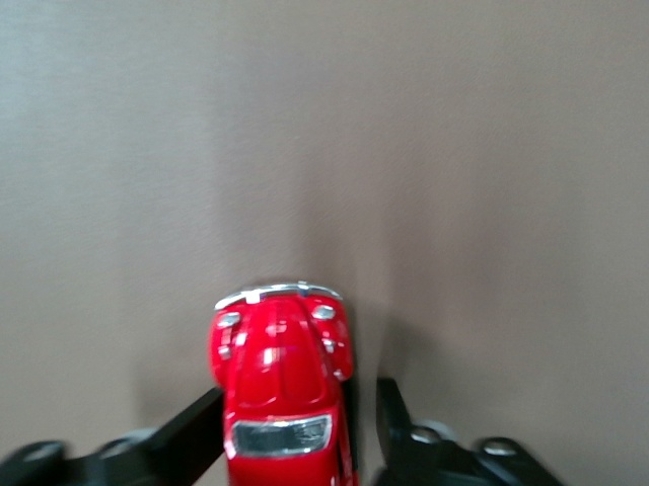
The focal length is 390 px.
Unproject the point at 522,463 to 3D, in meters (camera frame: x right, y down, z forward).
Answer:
(0.049, 0.054, 0.098)

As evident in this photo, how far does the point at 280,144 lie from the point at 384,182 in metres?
0.040

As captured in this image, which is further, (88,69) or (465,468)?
(88,69)

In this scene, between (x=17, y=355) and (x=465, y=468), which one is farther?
(x=17, y=355)

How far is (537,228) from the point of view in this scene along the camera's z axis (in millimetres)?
149

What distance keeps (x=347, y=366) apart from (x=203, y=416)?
5.1cm

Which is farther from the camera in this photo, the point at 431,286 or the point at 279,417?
the point at 431,286

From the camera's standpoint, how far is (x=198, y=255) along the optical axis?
146mm

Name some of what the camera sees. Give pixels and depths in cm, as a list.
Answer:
- single red beetle toy (282, 390): 12.4 cm

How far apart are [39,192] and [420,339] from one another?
15.2 cm

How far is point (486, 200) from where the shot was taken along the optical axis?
0.147 metres

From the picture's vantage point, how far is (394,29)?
0.137 m

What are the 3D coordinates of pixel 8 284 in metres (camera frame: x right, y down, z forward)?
(-0.118, 0.014, 0.145)

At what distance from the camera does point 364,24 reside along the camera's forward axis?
13.7 centimetres

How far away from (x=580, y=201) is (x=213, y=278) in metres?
0.142

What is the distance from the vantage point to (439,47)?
139 mm

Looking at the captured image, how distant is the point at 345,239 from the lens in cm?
14.7

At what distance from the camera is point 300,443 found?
0.402ft
